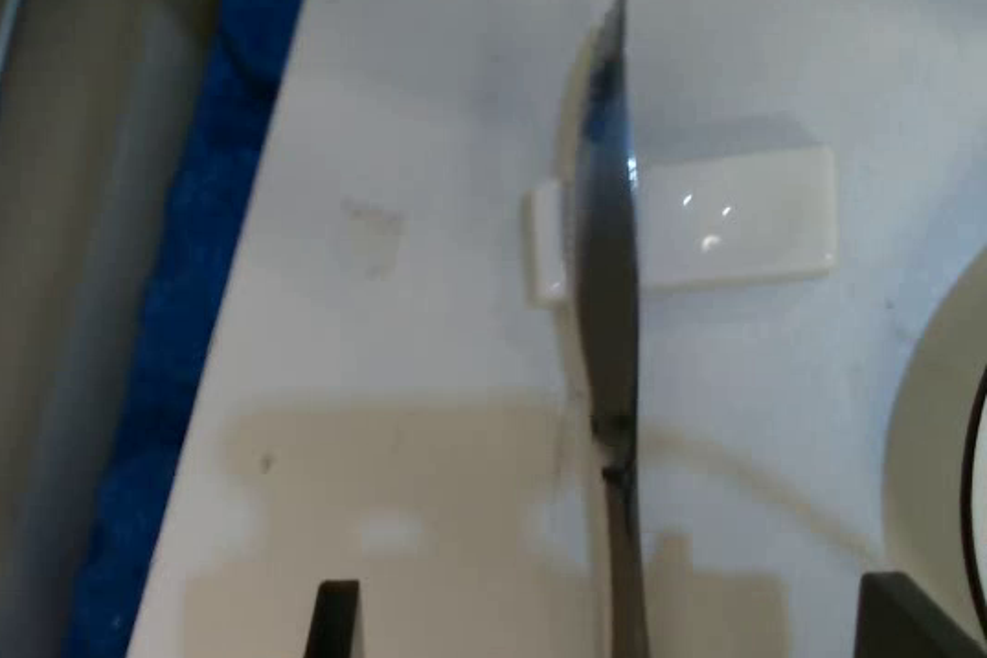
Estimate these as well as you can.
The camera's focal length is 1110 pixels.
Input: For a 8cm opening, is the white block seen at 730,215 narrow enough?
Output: Yes.
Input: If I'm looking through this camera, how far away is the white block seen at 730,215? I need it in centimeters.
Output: 27.8cm.
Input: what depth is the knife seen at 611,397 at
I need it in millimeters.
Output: 286mm.
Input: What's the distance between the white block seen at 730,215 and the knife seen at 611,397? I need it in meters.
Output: 0.054m.
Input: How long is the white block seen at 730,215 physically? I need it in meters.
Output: 0.047m.
